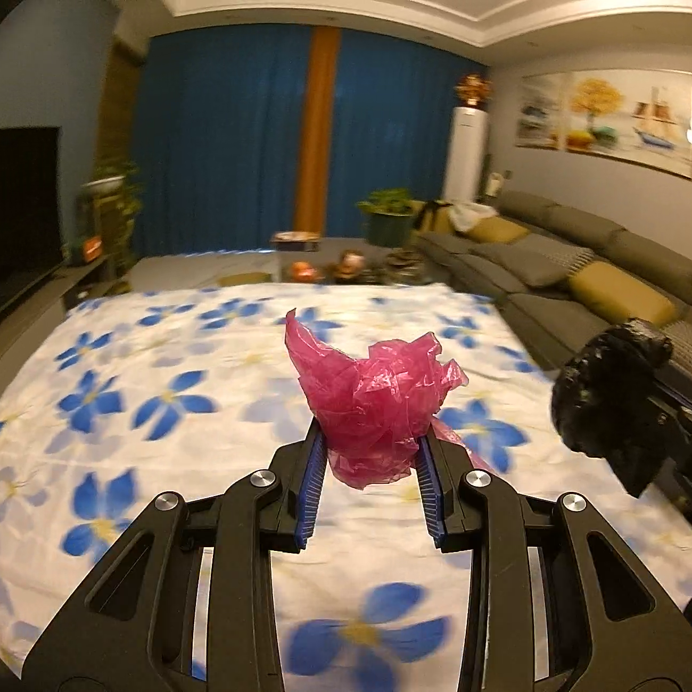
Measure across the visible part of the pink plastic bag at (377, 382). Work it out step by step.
Physical span ≈ 4.4 cm
Endpoints: (310, 408), (437, 360)
Span in pixels = √((437 − 310)² + (408 − 360)²) = 136 px
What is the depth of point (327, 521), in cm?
20.7
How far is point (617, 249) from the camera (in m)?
1.532
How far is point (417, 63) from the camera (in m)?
2.405
